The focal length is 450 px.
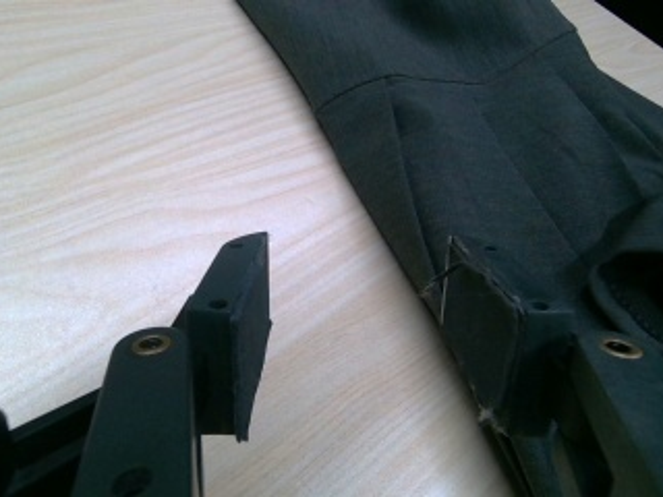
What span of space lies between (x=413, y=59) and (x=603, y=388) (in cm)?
23.8

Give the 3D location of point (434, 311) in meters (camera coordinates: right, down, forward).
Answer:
(0.043, 0.026, 0.189)

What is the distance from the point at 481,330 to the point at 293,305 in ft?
0.324

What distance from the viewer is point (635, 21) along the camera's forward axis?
512 millimetres

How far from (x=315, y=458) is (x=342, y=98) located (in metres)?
0.174

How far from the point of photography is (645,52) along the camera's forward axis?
0.434 meters

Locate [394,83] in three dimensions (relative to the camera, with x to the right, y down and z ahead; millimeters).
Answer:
(33, -87, 238)

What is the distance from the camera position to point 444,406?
0.171 m

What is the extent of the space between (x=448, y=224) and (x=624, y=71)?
313mm

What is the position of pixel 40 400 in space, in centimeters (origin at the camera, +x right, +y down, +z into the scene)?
(-8.9, 4.7, 13.5)

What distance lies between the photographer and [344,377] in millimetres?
166

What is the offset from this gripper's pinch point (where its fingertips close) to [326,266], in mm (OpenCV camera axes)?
(-9, 0, 79)

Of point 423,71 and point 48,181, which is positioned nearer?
point 48,181

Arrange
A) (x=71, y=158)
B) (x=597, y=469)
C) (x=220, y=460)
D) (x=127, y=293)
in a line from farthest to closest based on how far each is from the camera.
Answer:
(x=71, y=158) > (x=127, y=293) > (x=220, y=460) > (x=597, y=469)

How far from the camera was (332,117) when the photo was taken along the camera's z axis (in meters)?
0.235

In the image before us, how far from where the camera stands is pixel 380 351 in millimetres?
177

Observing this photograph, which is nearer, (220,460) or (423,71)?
(220,460)

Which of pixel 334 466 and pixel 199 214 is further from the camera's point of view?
pixel 199 214

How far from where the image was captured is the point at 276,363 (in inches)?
6.38

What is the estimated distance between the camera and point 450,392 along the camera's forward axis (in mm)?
175

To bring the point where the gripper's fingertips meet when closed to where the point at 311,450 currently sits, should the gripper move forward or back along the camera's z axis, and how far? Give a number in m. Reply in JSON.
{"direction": "forward", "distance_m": 0.035}

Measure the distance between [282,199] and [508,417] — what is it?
0.147 meters

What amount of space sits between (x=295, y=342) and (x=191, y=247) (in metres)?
0.056

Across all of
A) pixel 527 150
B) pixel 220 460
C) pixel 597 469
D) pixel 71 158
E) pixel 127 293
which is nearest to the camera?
pixel 597 469

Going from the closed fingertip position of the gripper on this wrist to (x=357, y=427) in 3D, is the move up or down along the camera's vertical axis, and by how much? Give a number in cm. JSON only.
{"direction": "down", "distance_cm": 5.5}

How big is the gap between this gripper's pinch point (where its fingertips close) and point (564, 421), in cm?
5.4

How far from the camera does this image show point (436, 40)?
11.14 inches
